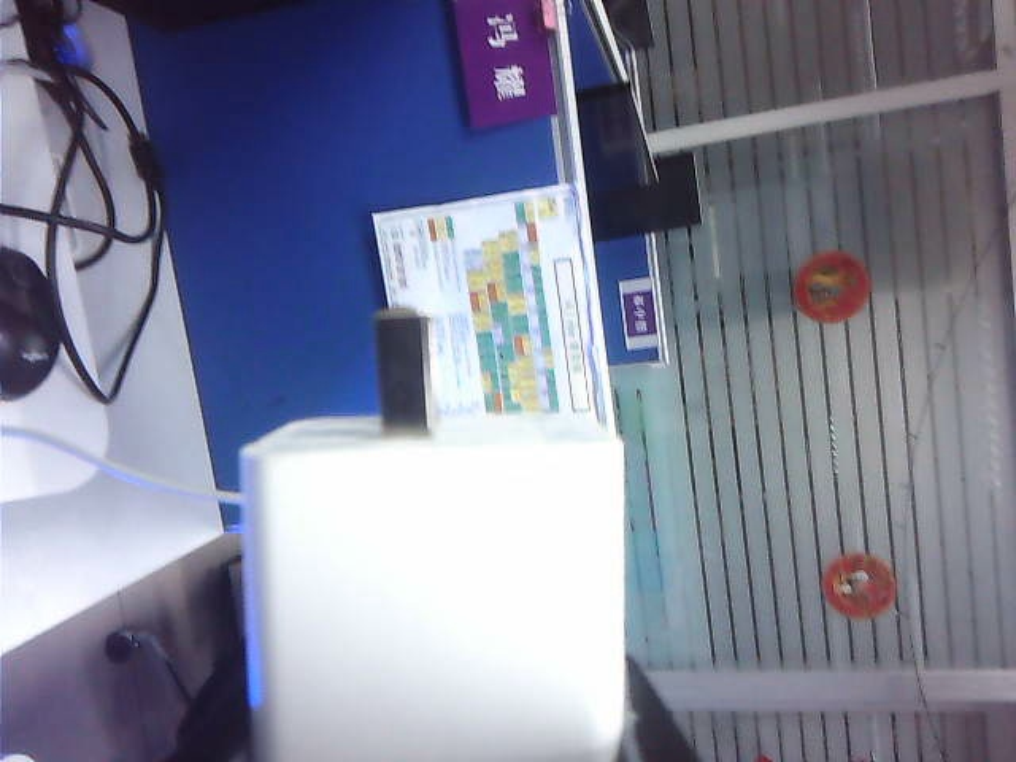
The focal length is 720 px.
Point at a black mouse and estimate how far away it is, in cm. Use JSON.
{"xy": [29, 334], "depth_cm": 47.9}
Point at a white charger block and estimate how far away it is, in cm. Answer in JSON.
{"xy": [435, 578], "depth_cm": 8.6}
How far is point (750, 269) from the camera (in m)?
1.616
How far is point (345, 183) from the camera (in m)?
0.665
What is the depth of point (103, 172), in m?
0.614
